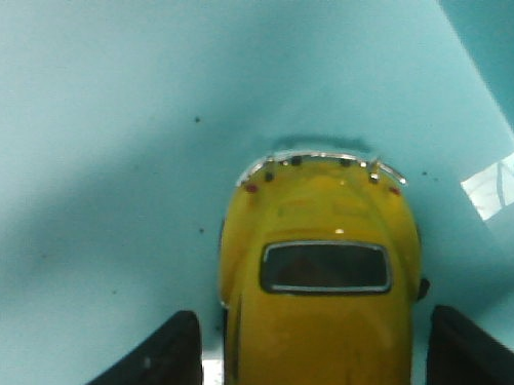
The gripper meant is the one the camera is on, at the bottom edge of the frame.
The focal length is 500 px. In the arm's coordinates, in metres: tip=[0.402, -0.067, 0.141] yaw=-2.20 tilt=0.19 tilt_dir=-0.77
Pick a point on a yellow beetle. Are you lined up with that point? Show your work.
Yellow beetle: pixel (319, 328)
Spot straight below the gripper: (309, 369)
Gap right in the image ≈ 0.000 m
Gap up in the image ≈ 0.016 m
Image right, in the arm's axes = (cos(yaw), sin(yaw)) = (cos(-2.20), sin(-2.20)) = (-0.589, -0.808)
Image up, in the arm's axes = (-sin(yaw), cos(yaw)) = (0.808, -0.589)
Move = gap right × image right + gap up × image up = 0.000 × (-0.589, -0.808) + 0.016 × (0.808, -0.589) = (0.013, -0.009) m
New position = tip + move = (0.402, -0.067) + (0.013, -0.009) = (0.415, -0.076) m
Distance to move = √(0.013² + (-0.009)²) = 0.016 m
Lined up (within 0.02 m)? 0.016 < 0.02, so yes
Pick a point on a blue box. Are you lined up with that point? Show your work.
Blue box: pixel (106, 114)
Spot straight below the gripper: (309, 369)
Gap right in the image ≈ -0.049 m
Gap up in the image ≈ 0.056 m
Image right, in the arm's axes = (cos(yaw), sin(yaw)) = (cos(-2.20), sin(-2.20)) = (-0.589, -0.808)
Image up, in the arm's axes = (-sin(yaw), cos(yaw)) = (0.808, -0.589)
Move = gap right × image right + gap up × image up = -0.049 × (-0.589, -0.808) + 0.056 × (0.808, -0.589) = (0.074, 0.007) m
New position = tip + move = (0.402, -0.067) + (0.074, 0.007) = (0.476, -0.060) m
Distance to move = √(0.074² + 0.007²) = 0.074 m
Lined up (within 0.02 m)? 0.074 ≥ 0.02, so no
